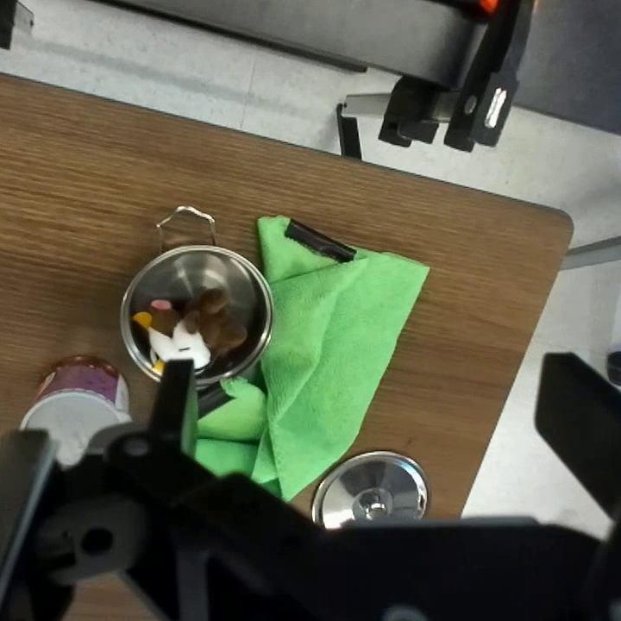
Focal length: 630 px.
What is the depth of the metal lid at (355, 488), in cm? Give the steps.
True size ≈ 8.9 cm
Edge pixels: (315, 493), (425, 482)
Apparent size = √((425 - 315)² + (493 - 482)²) = 111 px
Distance = focal length × true size / apparent size = 630 × 8.9 / 111 = 50.5 cm
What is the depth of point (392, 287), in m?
0.440
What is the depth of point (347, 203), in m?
0.426
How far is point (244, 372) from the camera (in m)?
0.432
